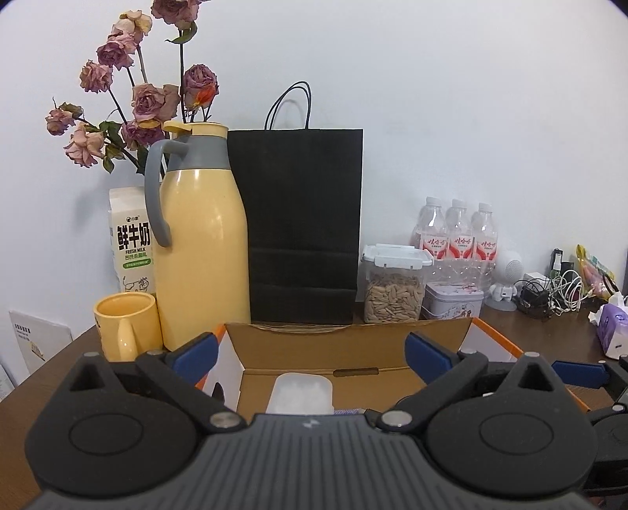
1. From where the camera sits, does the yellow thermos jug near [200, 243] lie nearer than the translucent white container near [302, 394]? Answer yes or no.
no
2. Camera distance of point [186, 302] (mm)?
about 346 millimeters
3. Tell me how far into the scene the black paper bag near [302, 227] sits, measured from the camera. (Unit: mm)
about 473 millimeters
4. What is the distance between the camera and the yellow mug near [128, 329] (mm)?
about 293 millimeters
